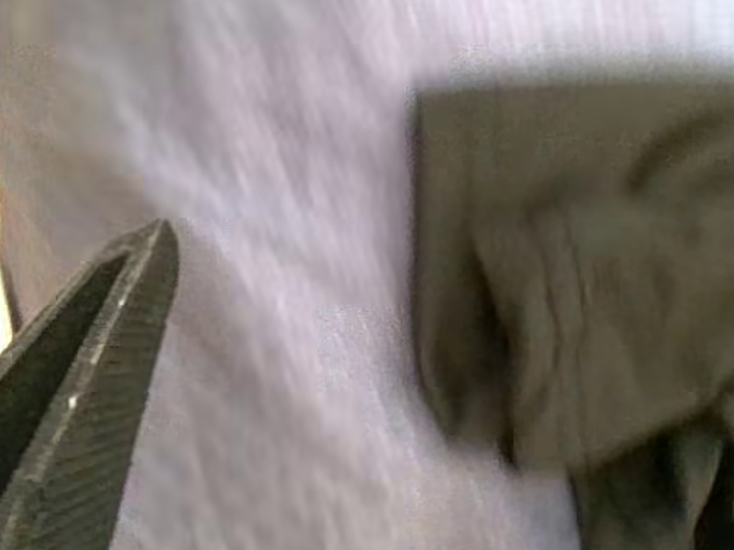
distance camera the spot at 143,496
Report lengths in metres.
Maybe 0.219 metres.
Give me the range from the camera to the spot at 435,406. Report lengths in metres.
It's 0.207 metres away.
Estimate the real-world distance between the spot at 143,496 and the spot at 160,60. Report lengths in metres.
Looks like 0.106 metres.
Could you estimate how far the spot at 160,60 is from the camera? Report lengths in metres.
That's 0.217 metres.
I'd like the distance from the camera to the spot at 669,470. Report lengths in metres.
Its depth is about 0.216 metres.
